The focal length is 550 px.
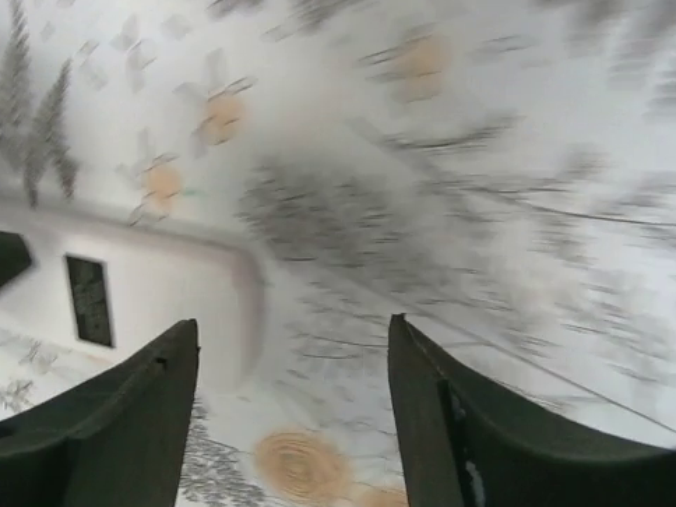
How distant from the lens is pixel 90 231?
18.6cm

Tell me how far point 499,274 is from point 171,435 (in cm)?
10.5

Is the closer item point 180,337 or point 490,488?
point 490,488

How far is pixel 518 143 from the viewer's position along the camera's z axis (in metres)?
0.15

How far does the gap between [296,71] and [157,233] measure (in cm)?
7.9

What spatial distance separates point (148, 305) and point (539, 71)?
140 mm

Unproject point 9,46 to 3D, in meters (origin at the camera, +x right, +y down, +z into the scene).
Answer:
(-0.112, -0.071, 0.179)

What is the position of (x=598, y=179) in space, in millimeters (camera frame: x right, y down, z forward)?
(69, -20, 151)

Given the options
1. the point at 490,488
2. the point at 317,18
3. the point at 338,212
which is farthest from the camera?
the point at 338,212

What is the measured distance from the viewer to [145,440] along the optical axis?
96 mm

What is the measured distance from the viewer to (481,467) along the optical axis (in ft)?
0.25

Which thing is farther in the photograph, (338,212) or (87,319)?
(87,319)

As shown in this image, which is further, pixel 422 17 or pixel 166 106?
pixel 166 106

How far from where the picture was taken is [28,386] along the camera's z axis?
0.25m

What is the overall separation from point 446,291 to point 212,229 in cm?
8.1

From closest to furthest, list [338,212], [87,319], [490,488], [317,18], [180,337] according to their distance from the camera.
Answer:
[490,488] < [180,337] < [317,18] < [338,212] < [87,319]

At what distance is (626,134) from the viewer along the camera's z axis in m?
0.14

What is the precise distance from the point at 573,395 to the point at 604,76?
9.7 cm

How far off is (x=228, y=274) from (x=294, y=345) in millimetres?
38

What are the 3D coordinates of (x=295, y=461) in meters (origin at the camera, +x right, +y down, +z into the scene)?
(-0.018, 0.085, 0.223)

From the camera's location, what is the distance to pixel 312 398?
20.7 centimetres

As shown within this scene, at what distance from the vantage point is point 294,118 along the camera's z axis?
0.17 metres

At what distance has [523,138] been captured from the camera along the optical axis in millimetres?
152
